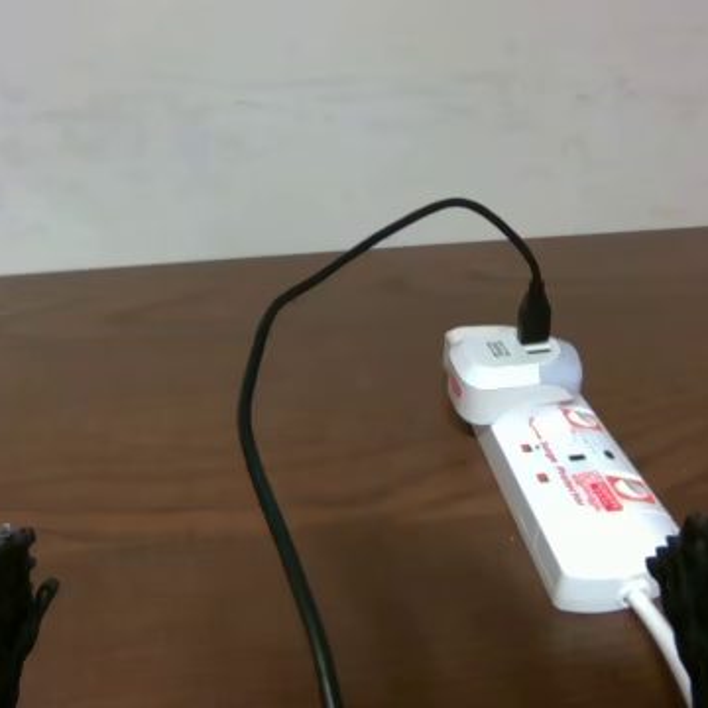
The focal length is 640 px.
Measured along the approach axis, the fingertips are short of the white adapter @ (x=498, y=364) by 0.241 m.
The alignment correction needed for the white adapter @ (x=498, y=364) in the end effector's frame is 0.087 m right and 0.079 m down.
